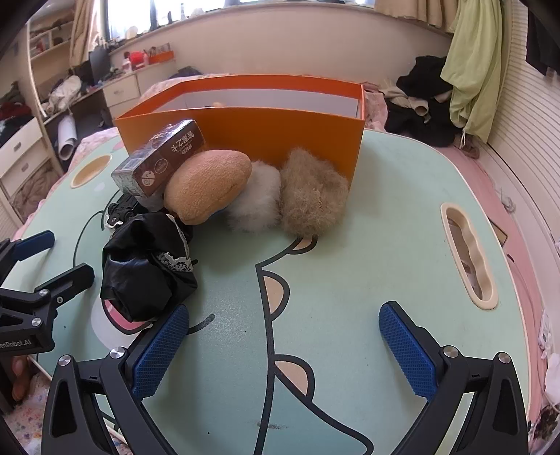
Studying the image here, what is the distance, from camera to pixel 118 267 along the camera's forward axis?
0.261 feet

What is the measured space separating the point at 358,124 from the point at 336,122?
0.050 feet

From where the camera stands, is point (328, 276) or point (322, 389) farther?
point (328, 276)

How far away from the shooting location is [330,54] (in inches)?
41.88

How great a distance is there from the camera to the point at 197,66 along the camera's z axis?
3.848ft

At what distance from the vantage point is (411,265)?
0.459ft

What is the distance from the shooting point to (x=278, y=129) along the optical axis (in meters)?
0.157

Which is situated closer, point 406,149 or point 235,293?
point 235,293

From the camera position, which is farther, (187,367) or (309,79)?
(309,79)

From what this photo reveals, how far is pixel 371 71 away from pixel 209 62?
1064 millimetres

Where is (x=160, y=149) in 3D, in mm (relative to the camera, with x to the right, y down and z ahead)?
(-76, -51, 123)

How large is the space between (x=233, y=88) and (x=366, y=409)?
1.207ft

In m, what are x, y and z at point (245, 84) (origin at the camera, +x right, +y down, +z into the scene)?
(-0.049, -0.201, 0.266)

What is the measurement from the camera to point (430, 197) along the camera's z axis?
18.7cm

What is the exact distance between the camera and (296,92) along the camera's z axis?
0.863 ft

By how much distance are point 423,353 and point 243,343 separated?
0.090 m

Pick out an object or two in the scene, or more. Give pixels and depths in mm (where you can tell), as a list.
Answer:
- tan plush toy (208,185): 123 mm
- open orange box (277,134): 161 mm
- dark toy car (122,208)
- mint-green lap table (375,247): 151 mm
- brown card box (164,159)

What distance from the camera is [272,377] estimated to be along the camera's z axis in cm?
9.7
